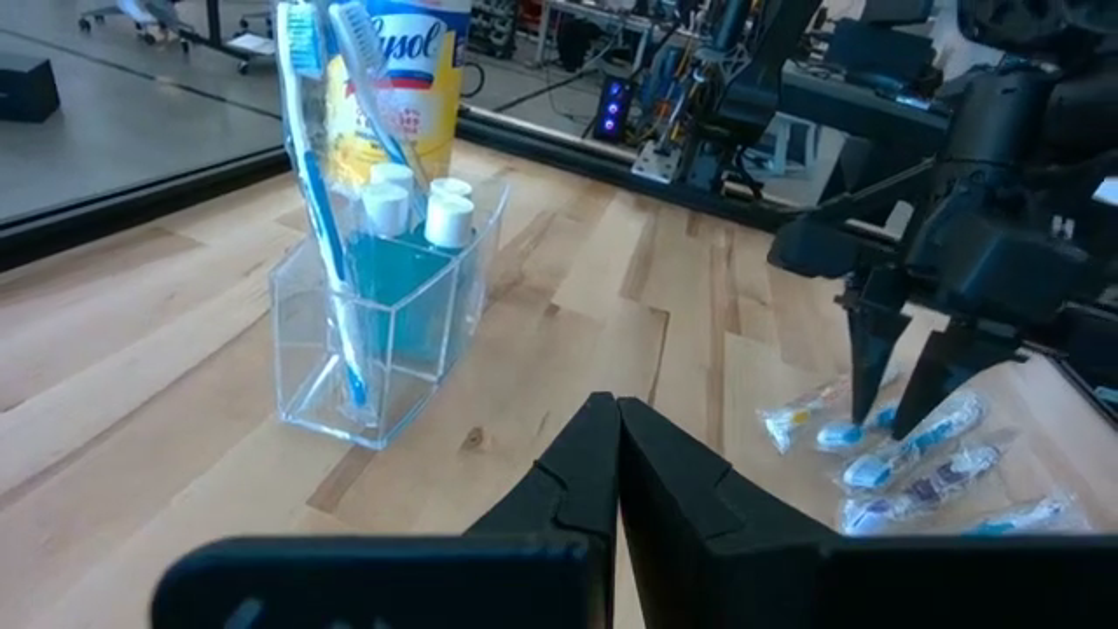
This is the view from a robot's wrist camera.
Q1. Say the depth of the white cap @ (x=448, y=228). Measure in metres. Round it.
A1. The white cap @ (x=448, y=228) sits about 0.28 metres away.

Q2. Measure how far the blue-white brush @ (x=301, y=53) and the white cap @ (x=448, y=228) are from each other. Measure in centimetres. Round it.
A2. It comes to 10 centimetres.

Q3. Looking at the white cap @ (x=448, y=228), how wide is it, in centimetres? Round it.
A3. Just about 2 centimetres.

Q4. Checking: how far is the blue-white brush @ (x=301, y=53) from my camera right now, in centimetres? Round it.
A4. The blue-white brush @ (x=301, y=53) sits about 25 centimetres away.

